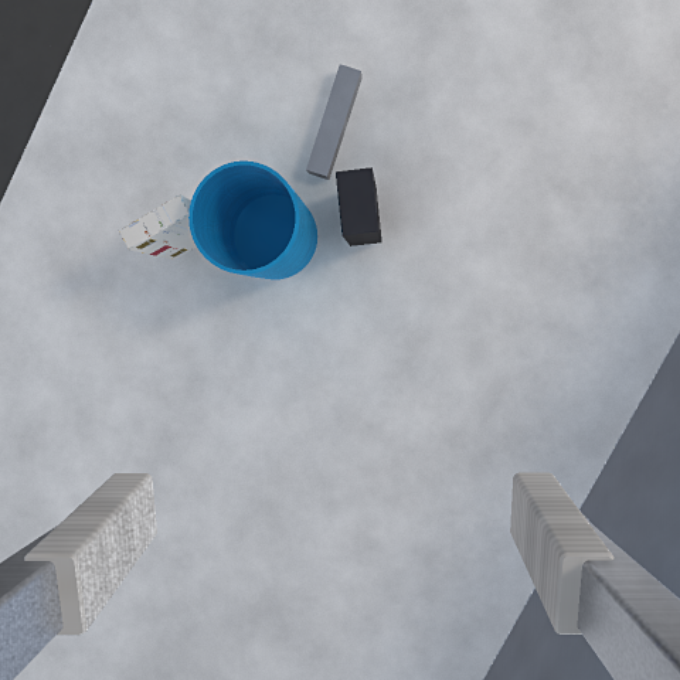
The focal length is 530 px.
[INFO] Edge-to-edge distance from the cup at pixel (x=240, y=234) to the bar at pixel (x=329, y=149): 2 cm
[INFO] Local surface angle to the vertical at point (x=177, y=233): 0 deg
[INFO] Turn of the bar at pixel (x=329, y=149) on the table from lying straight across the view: 72 deg
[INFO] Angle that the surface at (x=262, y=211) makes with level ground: 0 deg
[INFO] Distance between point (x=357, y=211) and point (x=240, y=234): 12 cm
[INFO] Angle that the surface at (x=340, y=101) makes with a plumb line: 90 deg
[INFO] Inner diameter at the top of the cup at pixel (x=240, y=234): 7 cm
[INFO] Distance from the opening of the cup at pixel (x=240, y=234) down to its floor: 8 cm
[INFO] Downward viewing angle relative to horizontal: 83 deg
